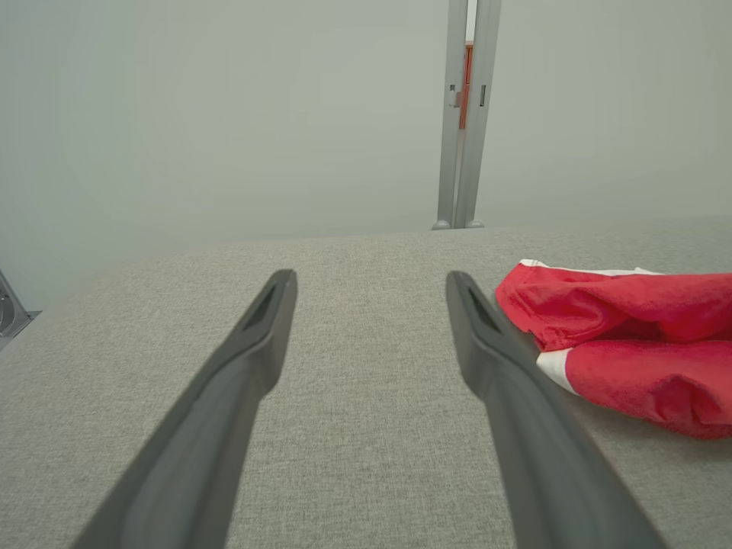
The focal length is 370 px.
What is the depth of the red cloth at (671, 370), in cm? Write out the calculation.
Physical size ≈ 8.7 cm
Opposite edges: (666, 427), (680, 275)
Size in pixels = √((680 - 666)² + (427 - 275)²) = 153 px
Depth = focal length · physical size / size in pixels = 370 · 8.7 / 153 = 21.0 cm
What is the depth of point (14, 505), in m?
0.202
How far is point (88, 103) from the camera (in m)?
0.639
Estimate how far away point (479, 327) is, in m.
0.085
